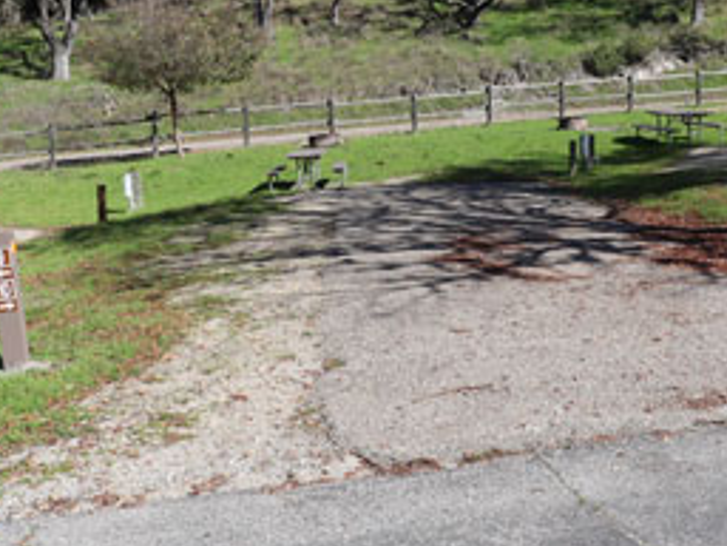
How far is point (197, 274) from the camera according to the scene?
13.5m

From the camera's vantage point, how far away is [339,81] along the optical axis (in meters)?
44.8

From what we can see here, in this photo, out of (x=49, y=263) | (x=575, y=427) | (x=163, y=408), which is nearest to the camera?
(x=575, y=427)

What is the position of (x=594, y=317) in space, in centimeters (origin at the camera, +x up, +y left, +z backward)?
(-42, -226, -965)

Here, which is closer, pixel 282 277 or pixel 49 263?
pixel 282 277

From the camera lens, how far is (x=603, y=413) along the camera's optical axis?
7.07 metres

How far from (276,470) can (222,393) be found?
1777 mm

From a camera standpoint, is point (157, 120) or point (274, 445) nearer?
point (274, 445)

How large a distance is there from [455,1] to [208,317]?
49225 millimetres

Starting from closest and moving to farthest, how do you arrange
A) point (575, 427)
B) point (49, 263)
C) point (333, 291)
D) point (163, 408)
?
point (575, 427) < point (163, 408) < point (333, 291) < point (49, 263)

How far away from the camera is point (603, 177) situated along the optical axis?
19758 mm

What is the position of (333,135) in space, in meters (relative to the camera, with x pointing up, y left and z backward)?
(3.93, 0.75, -28.94)

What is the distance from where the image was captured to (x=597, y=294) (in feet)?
34.7

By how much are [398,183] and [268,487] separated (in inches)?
624

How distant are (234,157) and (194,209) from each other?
842 cm

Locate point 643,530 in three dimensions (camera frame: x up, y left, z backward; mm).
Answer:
(-1354, -1487, -5254)

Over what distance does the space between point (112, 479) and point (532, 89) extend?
97.7ft

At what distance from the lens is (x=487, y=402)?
753 cm

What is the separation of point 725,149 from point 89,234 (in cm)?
1330

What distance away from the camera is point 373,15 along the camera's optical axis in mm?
55356

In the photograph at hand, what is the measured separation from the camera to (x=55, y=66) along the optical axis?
4747 centimetres

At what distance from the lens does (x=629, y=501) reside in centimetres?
561

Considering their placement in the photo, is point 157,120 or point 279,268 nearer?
point 279,268
